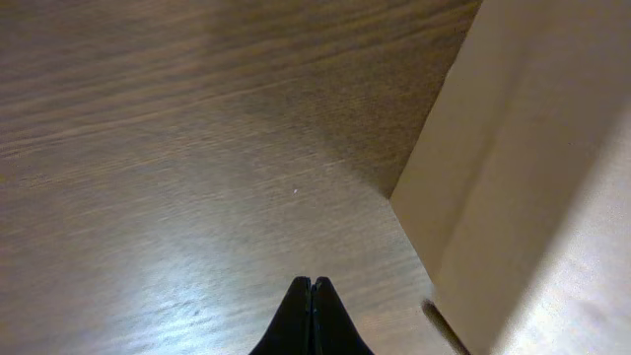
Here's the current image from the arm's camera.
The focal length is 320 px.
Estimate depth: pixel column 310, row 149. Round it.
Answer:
Roughly 19 centimetres.
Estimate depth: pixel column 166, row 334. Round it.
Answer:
Roughly 24 centimetres.
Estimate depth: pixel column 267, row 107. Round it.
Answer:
Roughly 18 centimetres.
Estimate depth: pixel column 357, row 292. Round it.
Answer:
Roughly 23 centimetres.
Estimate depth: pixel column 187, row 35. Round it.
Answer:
Roughly 16 centimetres.
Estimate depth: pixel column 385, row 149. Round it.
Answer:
Roughly 19 centimetres.
